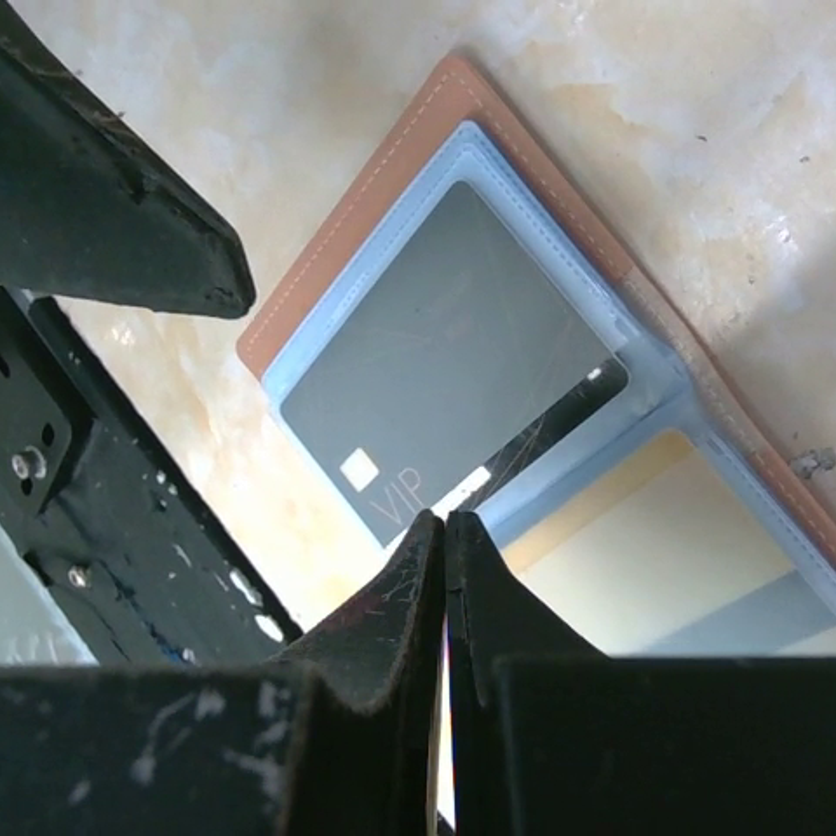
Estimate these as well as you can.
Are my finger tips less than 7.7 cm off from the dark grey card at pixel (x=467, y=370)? yes
